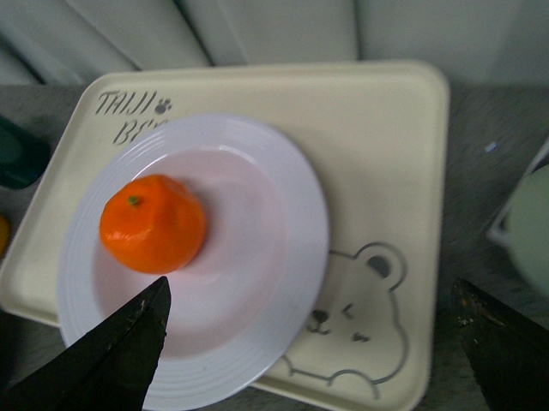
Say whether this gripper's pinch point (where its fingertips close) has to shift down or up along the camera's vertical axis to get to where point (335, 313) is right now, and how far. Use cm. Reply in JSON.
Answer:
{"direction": "down", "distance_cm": 5.0}

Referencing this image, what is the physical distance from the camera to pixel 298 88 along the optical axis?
31.5cm

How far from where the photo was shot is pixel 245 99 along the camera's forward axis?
0.331m

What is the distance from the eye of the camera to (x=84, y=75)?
414mm

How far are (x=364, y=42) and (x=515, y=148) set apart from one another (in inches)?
5.74

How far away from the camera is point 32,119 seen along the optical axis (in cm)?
43.2

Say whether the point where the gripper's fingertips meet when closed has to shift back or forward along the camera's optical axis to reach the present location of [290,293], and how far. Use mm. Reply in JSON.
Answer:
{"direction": "forward", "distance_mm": 125}

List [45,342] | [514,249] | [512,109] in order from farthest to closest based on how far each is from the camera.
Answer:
[45,342], [512,109], [514,249]

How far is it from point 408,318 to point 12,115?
52.8cm

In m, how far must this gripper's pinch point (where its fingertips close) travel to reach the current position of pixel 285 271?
0.134

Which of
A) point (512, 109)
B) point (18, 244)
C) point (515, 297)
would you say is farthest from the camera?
point (18, 244)

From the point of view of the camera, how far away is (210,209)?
0.297 m

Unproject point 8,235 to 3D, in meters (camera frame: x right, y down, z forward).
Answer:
(-0.291, 0.029, 0.368)

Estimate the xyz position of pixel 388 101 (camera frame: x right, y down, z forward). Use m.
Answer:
(0.094, -0.090, 0.283)

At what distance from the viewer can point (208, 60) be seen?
0.349 m

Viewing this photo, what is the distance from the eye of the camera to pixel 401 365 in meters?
0.213

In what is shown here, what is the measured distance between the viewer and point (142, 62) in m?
0.353

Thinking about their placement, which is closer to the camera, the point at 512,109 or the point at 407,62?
the point at 512,109

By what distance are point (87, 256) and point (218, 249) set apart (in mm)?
109

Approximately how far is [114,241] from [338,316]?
0.165 metres

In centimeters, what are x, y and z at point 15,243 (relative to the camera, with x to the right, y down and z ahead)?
(-26.6, 3.5, 34.7)

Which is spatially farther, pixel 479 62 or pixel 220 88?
pixel 220 88

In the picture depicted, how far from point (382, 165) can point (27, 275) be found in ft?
1.153

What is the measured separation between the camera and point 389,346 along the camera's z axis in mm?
219

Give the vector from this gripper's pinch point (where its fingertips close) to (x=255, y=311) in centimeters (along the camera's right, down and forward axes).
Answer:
(-2.2, 4.8, 13.7)

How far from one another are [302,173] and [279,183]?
0.85 inches

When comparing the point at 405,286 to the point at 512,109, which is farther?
the point at 512,109
